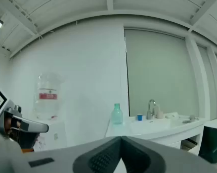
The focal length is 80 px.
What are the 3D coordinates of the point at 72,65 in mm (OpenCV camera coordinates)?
(-580, -341, 1200)

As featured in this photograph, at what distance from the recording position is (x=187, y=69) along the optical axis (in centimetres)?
107.9

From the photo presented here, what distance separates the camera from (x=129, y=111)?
1.032 metres

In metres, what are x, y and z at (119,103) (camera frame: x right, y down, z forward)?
(0.151, 0.219, 0.970)

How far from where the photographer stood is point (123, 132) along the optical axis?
21.01 inches

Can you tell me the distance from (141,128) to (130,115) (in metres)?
0.310

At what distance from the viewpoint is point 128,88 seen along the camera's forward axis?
1138 millimetres

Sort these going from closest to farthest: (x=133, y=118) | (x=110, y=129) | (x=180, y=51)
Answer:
1. (x=110, y=129)
2. (x=133, y=118)
3. (x=180, y=51)

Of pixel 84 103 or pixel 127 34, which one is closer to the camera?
pixel 84 103

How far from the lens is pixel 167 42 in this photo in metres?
1.265

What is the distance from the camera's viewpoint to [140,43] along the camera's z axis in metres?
1.311

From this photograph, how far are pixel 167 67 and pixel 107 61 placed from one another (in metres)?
1.076

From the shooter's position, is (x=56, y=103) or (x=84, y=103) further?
(x=84, y=103)

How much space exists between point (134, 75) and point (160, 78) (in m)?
0.448

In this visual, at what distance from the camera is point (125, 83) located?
1.019m

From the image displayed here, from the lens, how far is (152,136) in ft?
1.292

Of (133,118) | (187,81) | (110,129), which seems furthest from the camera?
(187,81)

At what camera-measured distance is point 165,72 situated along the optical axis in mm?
1120

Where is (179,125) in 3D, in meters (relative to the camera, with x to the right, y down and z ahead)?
(0.764, 0.405, 0.541)

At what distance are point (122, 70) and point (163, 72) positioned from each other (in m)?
0.756

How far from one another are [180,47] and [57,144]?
8.886ft

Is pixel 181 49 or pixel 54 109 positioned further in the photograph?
pixel 181 49

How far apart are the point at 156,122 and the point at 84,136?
1.018m
